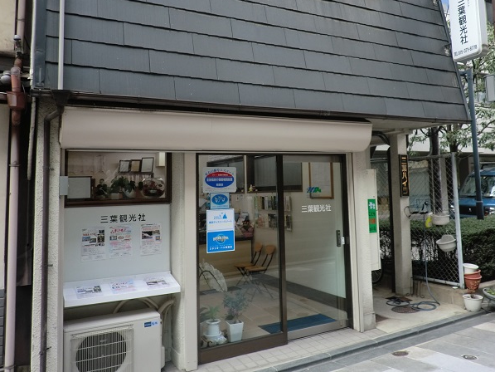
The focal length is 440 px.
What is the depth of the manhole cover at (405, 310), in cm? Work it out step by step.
Edges: (391, 309), (418, 310)
Real size ~ 34.6 cm
Size in pixels = sqrt((418 - 391)**2 + (310 - 309)**2) = 27 px
Depth = focal length * real size / size in pixels = 440 * 34.6 / 27 = 563.9 cm
